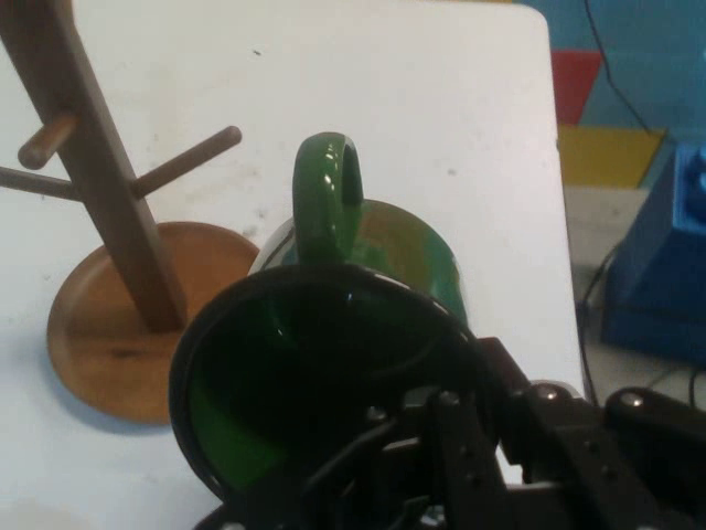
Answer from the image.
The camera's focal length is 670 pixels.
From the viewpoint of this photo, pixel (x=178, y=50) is 613 millimeters away.
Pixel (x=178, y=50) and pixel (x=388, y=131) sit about 215 millimeters from each other.
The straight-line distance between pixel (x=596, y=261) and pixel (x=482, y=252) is 734 millimeters.
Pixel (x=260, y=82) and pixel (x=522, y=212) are 256 millimeters apart.
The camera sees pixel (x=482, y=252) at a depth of 488 millimeters.
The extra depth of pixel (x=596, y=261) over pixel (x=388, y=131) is 591 millimeters.
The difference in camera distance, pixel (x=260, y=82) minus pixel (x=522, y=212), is 81 millimeters.
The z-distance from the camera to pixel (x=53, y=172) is 526 millimeters.
